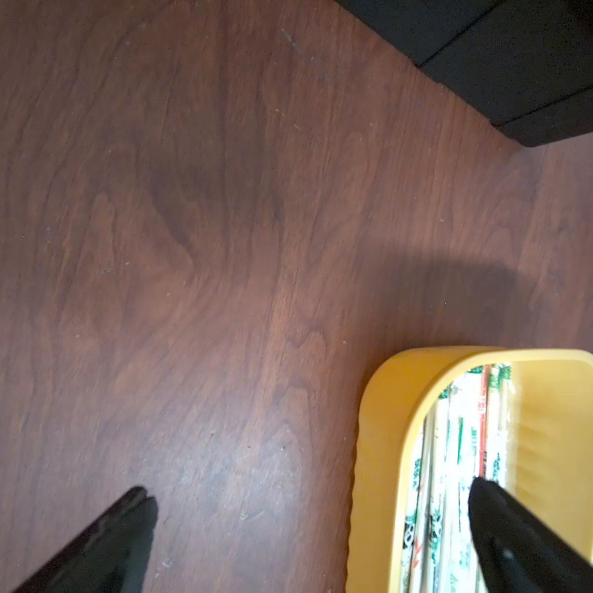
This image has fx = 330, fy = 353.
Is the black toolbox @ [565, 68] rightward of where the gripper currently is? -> yep
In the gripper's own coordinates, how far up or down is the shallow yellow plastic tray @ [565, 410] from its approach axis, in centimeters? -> down by 8.0cm
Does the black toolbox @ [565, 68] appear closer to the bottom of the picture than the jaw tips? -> nope
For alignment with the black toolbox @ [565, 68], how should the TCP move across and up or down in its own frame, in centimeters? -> right by 12.2cm and up by 11.0cm
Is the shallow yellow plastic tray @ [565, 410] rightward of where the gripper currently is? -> yep
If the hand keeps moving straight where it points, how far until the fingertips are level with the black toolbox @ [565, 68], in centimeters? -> 13.1cm
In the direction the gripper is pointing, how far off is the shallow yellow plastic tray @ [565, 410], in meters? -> 0.112m
